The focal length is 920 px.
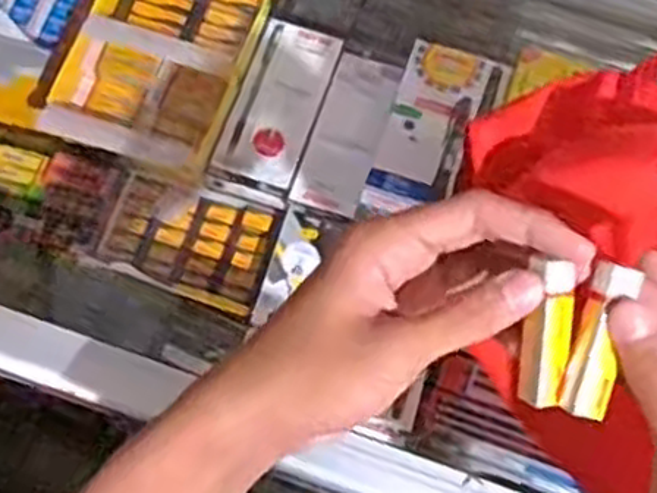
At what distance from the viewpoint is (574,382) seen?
0.36 m

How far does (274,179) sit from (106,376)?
0.934 ft

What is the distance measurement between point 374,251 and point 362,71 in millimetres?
423

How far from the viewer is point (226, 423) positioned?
364 millimetres

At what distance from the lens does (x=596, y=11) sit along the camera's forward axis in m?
0.83

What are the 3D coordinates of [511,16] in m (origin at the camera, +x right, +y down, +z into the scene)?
(0.166, -0.208, 0.835)

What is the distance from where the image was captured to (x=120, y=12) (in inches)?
29.99

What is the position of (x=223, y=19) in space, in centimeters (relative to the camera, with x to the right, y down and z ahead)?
(-8.7, -18.8, 76.8)

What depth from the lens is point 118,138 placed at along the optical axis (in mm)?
704

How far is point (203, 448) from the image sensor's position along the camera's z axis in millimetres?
371

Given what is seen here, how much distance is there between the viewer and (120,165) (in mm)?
741

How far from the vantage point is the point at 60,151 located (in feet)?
2.45

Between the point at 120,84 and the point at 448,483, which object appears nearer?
the point at 448,483

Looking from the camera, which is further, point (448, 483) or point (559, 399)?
point (448, 483)

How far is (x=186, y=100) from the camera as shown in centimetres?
73.1

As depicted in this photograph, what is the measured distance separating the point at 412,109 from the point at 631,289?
14.74 inches

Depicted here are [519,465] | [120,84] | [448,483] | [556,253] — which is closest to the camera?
[556,253]

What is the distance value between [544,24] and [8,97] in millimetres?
477

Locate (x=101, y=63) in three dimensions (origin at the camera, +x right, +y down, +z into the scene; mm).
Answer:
(-180, -145, 735)

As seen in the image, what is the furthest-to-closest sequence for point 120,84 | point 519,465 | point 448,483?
point 120,84 → point 519,465 → point 448,483

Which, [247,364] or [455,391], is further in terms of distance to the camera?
[455,391]

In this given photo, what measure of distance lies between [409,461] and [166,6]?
466 millimetres
